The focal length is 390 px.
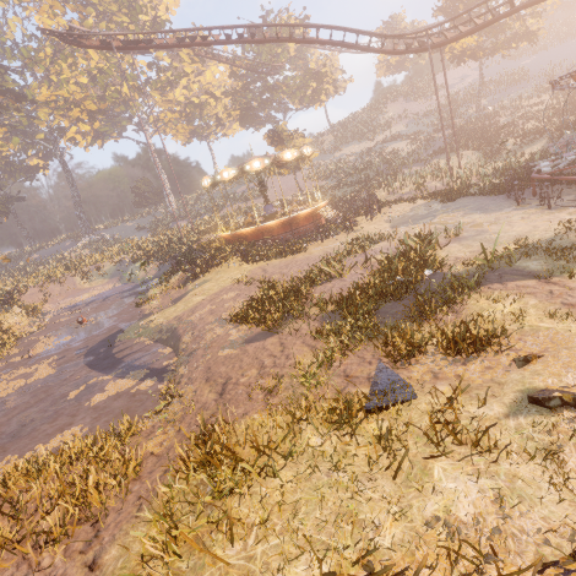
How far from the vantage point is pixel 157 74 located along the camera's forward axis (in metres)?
47.7

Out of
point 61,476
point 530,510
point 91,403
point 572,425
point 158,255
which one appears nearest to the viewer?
point 530,510

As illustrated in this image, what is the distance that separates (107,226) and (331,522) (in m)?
71.0

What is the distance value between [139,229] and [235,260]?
41.7 meters

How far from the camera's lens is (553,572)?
3.26 metres

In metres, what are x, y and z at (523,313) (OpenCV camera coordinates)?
(4.30, 0.46, 7.27)

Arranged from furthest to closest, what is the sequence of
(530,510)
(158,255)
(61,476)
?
(158,255) > (61,476) > (530,510)

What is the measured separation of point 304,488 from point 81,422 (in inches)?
283

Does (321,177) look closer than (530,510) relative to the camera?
No

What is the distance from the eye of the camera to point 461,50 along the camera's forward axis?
3829 centimetres

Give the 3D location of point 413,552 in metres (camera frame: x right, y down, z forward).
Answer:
(1.12, 2.36, 3.51)

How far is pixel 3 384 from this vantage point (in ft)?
46.0

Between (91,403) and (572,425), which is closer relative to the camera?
(572,425)

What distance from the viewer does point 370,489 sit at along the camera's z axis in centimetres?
431

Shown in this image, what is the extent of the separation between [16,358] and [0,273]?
41654 mm

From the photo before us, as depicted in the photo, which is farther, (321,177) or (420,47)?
(321,177)

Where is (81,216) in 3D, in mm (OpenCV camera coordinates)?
(-30854, -10685, 57839)

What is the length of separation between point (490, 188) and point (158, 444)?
20122 millimetres

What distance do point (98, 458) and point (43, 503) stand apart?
3.68 ft

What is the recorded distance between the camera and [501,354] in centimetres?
613

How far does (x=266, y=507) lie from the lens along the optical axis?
4.11 meters

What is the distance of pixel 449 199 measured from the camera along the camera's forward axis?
2076 cm

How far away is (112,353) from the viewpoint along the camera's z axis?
45.6 ft
